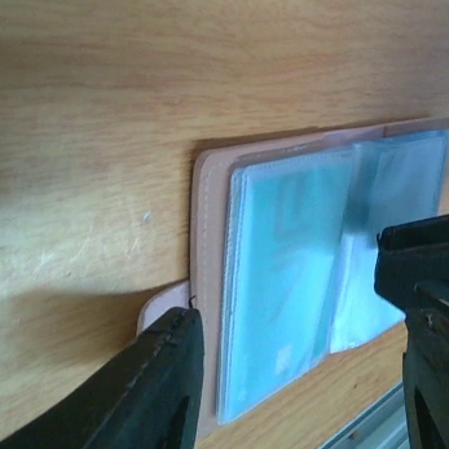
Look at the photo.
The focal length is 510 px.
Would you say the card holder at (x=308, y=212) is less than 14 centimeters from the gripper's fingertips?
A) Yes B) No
A) Yes
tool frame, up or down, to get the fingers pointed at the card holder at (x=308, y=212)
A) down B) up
A) down
